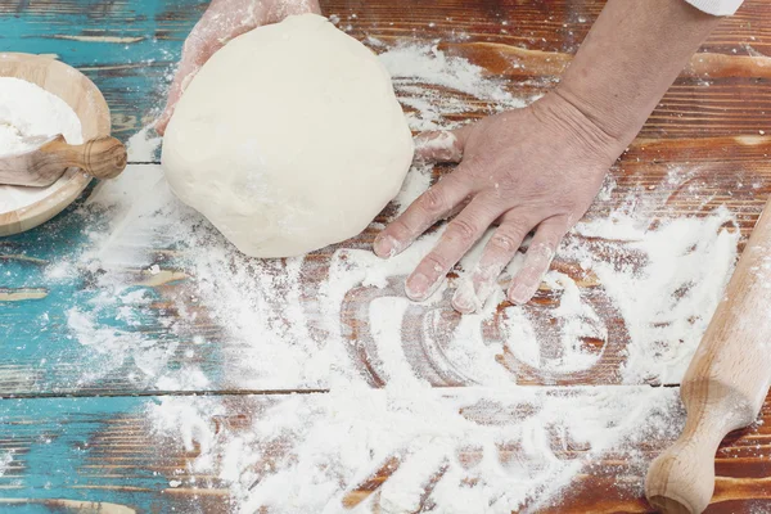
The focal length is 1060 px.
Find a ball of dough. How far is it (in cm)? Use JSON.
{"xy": [288, 138], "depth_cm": 76.3}
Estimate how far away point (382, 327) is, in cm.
79.7
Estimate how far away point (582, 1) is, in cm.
97.6
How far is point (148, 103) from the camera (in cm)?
89.9
